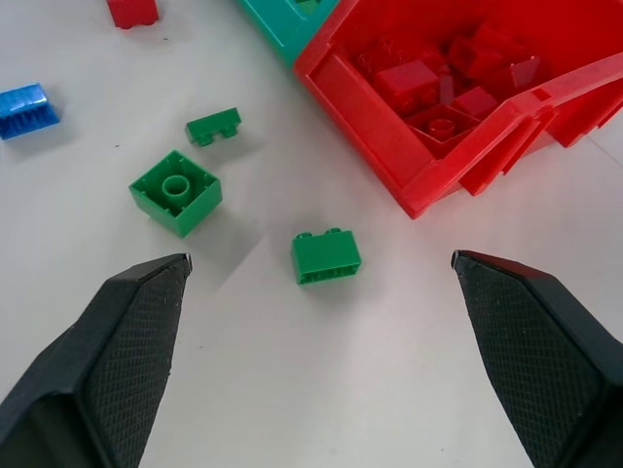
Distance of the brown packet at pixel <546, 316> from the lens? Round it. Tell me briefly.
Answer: I don't see a brown packet.
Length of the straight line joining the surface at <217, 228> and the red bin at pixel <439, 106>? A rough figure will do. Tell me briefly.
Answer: The distance is about 143 millimetres.
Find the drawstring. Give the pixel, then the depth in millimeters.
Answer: I can't tell, because I don't see any drawstring.
